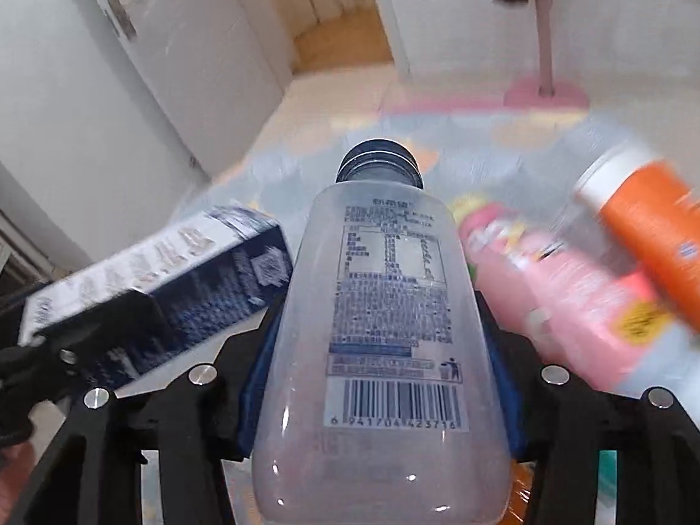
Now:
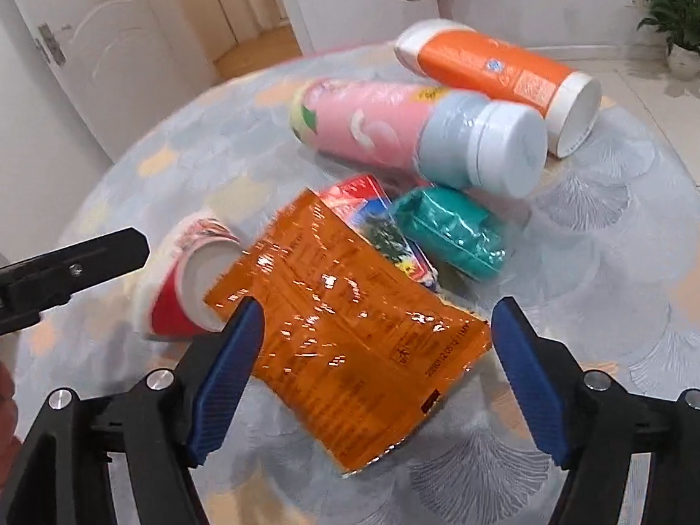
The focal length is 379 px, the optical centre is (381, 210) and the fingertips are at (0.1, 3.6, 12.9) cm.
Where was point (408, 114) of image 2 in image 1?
[610, 346]
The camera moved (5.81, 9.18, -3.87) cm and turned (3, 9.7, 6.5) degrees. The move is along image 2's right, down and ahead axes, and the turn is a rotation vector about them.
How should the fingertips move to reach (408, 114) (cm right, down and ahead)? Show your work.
In image 1: (610, 346)
Lens distortion: too large to triangulate
Depth ≈ 16.4 cm
Right of the camera = (x - centre x) × depth / focal length = (408 - 381) × 16.4 / 379 = 1.2 cm
Down from the camera = (y - centre y) × depth / focal length = (114 - 210) × 16.4 / 379 = -4.2 cm
Offset = (right, down, depth) - fingertips = (1.2, -4.2, 16.4) - (0.1, 3.6, 12.9) = (1.1, -7.8, 3.5) cm
Between the fingers? no
